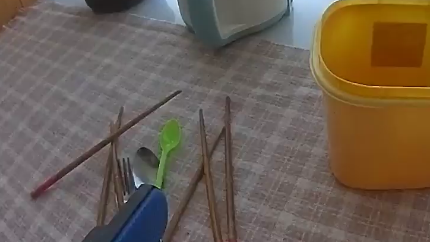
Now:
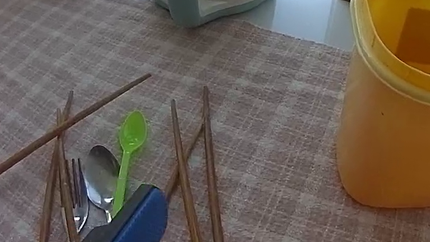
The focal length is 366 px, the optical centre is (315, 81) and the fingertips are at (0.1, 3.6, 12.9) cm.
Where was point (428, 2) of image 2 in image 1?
[390, 16]
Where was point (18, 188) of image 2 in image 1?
[81, 183]
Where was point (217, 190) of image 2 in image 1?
[232, 177]
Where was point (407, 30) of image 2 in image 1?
[377, 40]
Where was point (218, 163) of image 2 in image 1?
[235, 156]
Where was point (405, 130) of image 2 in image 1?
[355, 124]
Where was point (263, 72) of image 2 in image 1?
[275, 82]
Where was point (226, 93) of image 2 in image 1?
[244, 101]
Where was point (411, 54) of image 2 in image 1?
[386, 60]
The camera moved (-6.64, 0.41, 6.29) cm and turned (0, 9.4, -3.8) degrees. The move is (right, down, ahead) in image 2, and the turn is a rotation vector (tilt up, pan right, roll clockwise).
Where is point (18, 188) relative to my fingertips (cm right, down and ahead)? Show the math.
Same point in image 1: (81, 183)
Lens distortion: too large to triangulate
Depth by eye ≈ 21.6 cm
Right of the camera ≈ -24.3 cm
Down from the camera ≈ 8.7 cm
From the fingertips = (right, down, depth) - fingertips = (-24.3, 8.7, 21.6) - (0.1, 3.6, 12.9) = (-24.4, 5.1, 8.7) cm
Would closing now pinch that exact spot? no
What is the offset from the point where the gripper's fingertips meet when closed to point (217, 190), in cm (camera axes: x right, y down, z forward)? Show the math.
Same point in image 1: (232, 177)
Lens distortion: small
Corrected for the turn = (232, 177) rotated by (0, -9.4, 3.8) degrees = (159, 174)
Shift in x = 159 - 217 = -58 px
Pixels from centre = 159 - 315 = -156 px
Depth = (focal length × move right - pixels from centre × move ahead) / shift = (366 × (-6.64) - (-156) × 6.29) / (-58) = (-2430.24 - (-981.24)) / (-58) = -1449 / (-58) = 25.0 cm
Right of the camera ≈ -7.1 cm
Down from the camera ≈ 7.8 cm
From the fingertips = (right, down, depth) - fingertips = (-7.1, 7.8, 25.0) - (0.1, 3.6, 12.9) = (-7.2, 4.2, 12.1) cm
Would closing now pinch that exact spot? no
